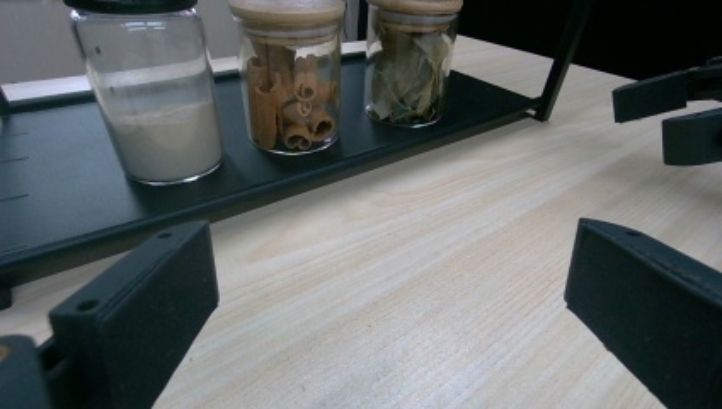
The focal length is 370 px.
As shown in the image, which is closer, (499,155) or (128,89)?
(128,89)

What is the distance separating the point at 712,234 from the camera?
19.7cm

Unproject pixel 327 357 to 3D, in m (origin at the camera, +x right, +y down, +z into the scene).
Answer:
(-0.011, 0.051, 0.125)

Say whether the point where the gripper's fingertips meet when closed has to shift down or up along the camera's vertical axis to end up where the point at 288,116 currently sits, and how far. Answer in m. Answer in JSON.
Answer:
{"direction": "up", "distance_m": 0.060}

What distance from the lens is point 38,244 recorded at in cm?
14.9

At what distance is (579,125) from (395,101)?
0.175 meters

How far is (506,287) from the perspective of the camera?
156mm

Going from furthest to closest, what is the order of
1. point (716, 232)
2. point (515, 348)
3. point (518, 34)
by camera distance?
1. point (518, 34)
2. point (716, 232)
3. point (515, 348)

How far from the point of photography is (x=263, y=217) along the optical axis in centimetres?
18.6

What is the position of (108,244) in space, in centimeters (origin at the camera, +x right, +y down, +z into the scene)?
(-10.7, 1.6, 15.5)

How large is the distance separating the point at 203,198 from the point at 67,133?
12.7cm

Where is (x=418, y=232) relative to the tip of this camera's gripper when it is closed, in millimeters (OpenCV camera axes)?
(19, 6, 72)

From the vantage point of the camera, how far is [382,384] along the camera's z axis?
0.118 metres

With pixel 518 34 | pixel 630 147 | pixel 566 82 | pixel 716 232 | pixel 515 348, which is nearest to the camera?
pixel 515 348

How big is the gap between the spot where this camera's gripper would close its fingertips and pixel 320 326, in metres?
0.049

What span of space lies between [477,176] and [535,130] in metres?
0.112

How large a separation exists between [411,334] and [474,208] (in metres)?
0.095

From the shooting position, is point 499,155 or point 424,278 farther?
point 499,155

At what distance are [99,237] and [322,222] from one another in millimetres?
95

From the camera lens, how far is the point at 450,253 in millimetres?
174

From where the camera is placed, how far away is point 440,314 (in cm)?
14.3

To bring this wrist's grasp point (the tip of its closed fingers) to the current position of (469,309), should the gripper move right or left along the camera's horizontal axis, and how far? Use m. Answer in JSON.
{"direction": "right", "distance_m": 0.033}

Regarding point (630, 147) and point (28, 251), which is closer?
point (28, 251)

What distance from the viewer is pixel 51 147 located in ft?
0.718

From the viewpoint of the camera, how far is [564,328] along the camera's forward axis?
0.458ft

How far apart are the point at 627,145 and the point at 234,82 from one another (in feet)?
1.107

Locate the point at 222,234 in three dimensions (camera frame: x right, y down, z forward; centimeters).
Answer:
(-6.5, 1.4, 17.5)
